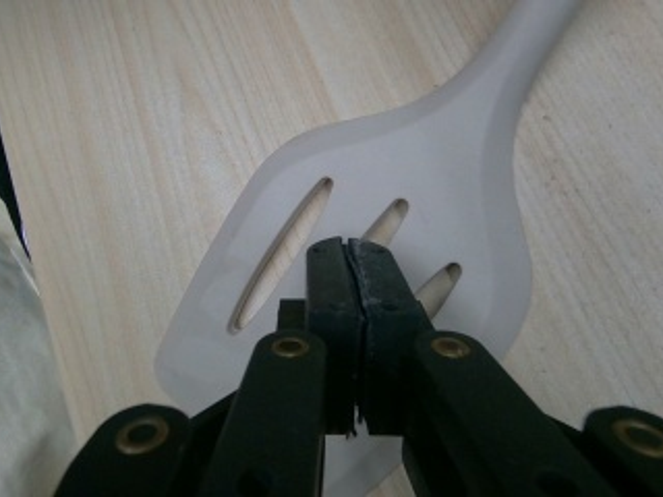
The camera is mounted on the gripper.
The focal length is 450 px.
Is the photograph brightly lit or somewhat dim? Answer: Somewhat dim
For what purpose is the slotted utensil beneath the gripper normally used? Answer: Turning or lifting food while cooking
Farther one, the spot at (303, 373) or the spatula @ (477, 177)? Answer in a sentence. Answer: Given the spot at (303, 373) and the spatula @ (477, 177), the farther one from the lens is the spatula @ (477, 177).
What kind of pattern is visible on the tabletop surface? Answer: A light wood grain
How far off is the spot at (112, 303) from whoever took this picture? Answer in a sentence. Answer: The spot at (112, 303) sits 5.1 in from the camera.
